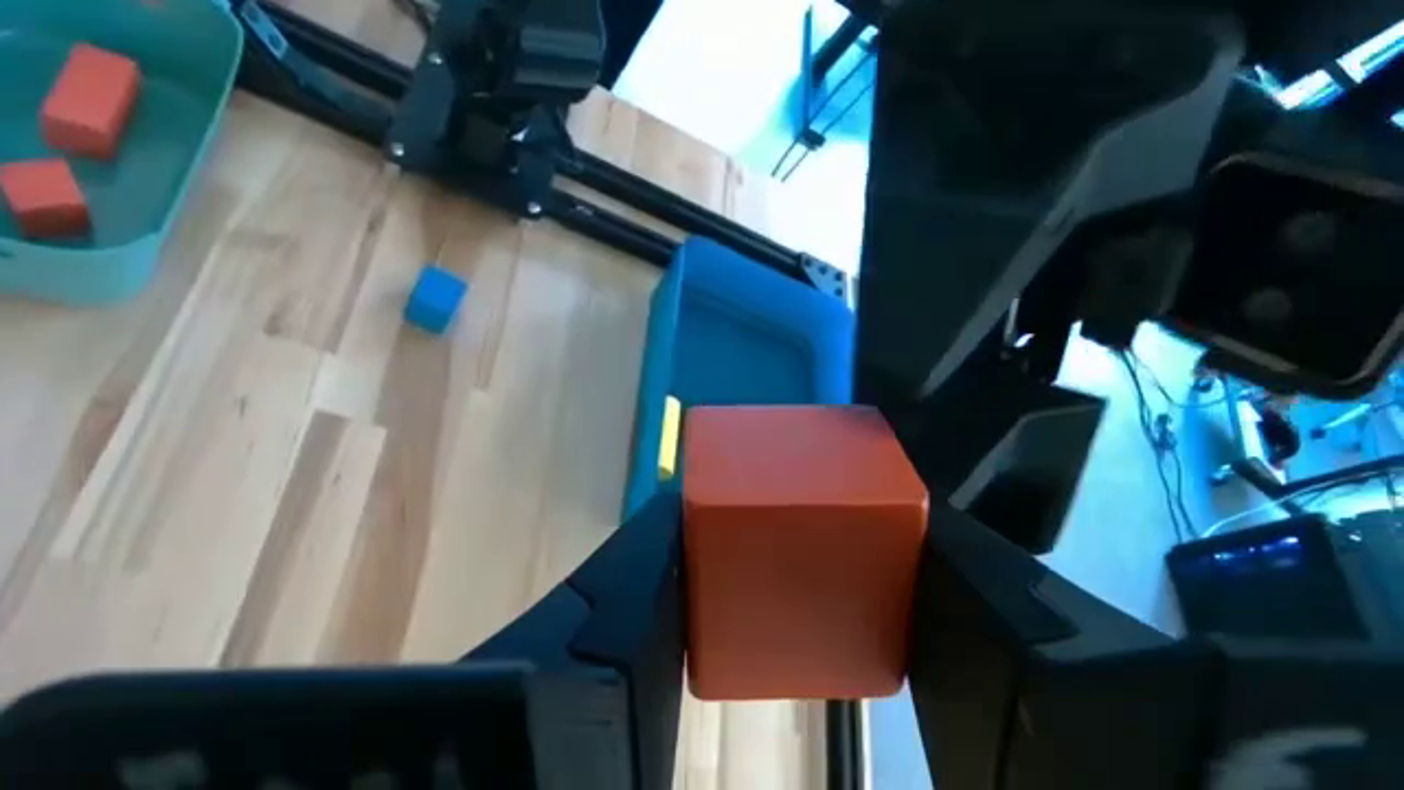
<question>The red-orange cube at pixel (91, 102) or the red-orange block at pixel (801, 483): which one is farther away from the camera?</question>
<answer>red-orange cube</answer>
